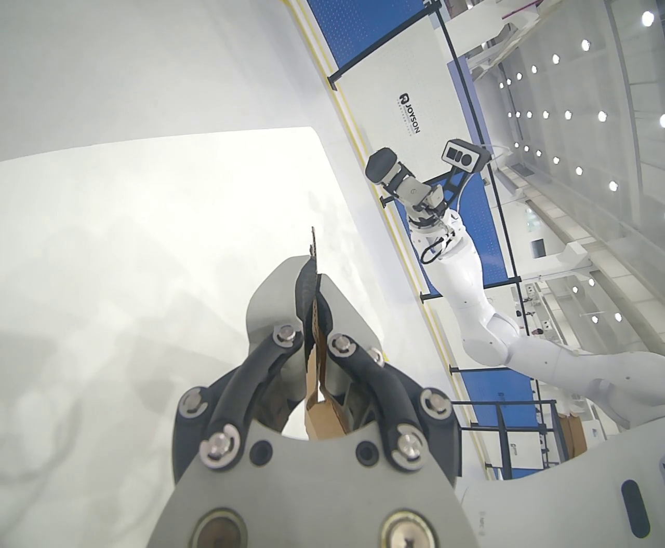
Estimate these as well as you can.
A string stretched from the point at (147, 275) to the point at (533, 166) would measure 7.7 m.
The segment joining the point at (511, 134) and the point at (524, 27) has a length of 2.2 m.
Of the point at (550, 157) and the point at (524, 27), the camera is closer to the point at (524, 27).
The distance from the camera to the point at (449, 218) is 0.5 m.
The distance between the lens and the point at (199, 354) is 0.3 m.
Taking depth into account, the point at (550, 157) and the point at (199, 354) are 7.5 m apart.
